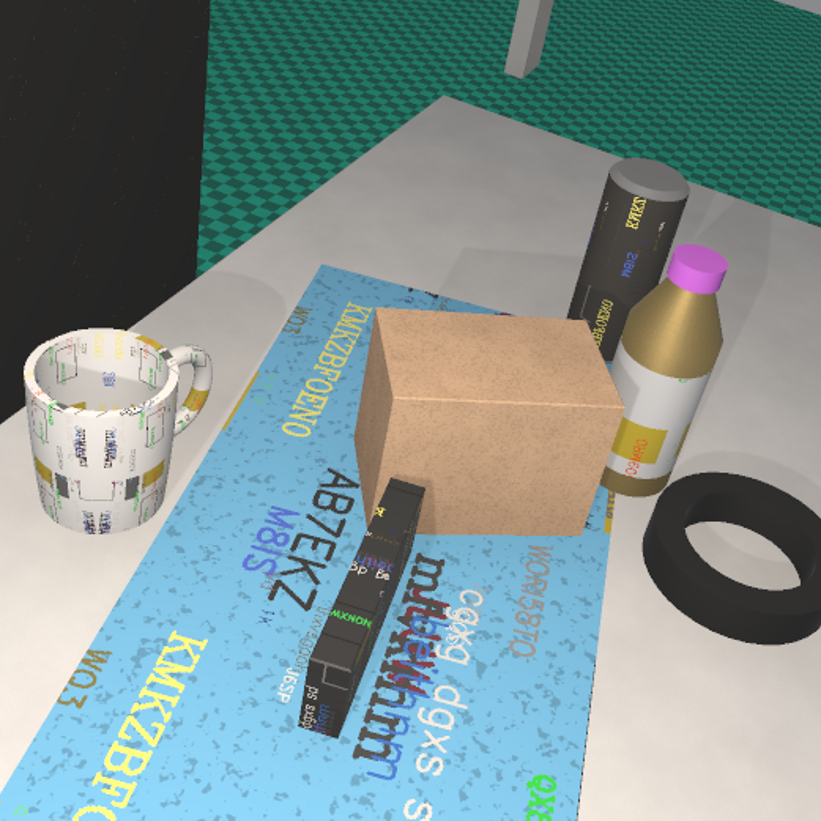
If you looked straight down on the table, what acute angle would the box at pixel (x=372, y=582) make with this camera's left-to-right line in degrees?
75 deg
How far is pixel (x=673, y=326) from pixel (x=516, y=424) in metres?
0.11 m
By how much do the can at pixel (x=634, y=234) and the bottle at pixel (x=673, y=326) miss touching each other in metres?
0.08 m
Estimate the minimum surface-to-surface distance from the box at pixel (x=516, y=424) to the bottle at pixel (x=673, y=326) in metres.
0.02 m
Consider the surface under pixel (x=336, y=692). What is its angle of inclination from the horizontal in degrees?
90 deg
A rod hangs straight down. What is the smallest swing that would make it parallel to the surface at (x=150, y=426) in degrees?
1 deg
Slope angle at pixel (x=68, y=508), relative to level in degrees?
85 deg
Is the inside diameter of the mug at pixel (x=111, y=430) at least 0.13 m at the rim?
No
